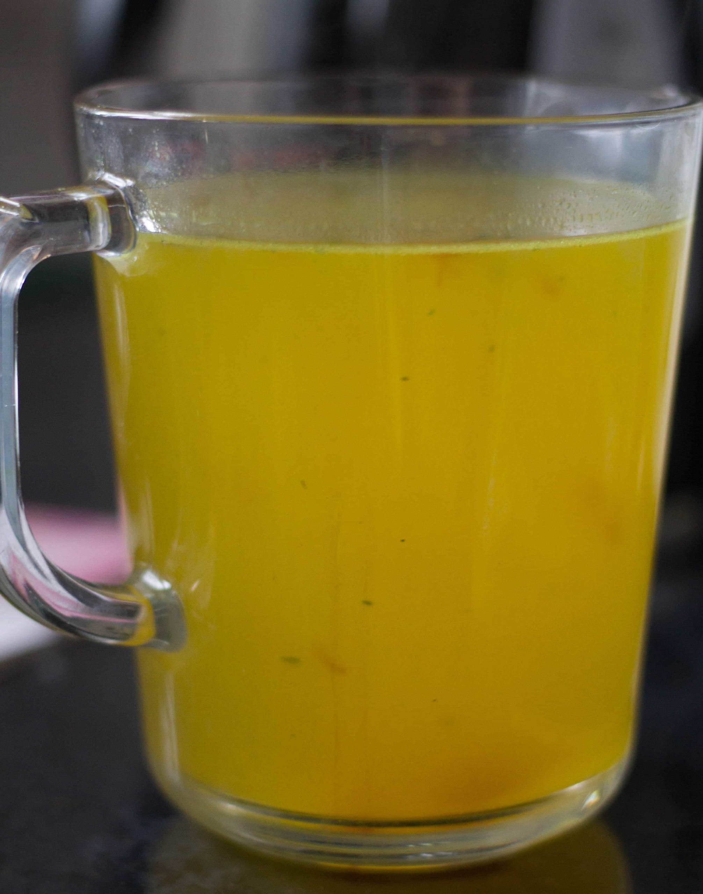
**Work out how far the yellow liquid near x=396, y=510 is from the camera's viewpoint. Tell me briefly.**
The yellow liquid near x=396, y=510 appears at a camera distance of 0.216 m.

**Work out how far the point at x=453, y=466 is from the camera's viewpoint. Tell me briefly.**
The point at x=453, y=466 appears at a camera distance of 0.216 m.

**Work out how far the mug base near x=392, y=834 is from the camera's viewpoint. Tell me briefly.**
The mug base near x=392, y=834 appears at a camera distance of 0.228 m.

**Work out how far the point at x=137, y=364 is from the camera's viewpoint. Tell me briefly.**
The point at x=137, y=364 appears at a camera distance of 0.227 m.

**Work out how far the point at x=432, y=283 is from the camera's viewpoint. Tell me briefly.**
The point at x=432, y=283 appears at a camera distance of 0.209 m.

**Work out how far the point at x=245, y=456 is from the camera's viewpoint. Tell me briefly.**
The point at x=245, y=456 appears at a camera distance of 0.219 m.

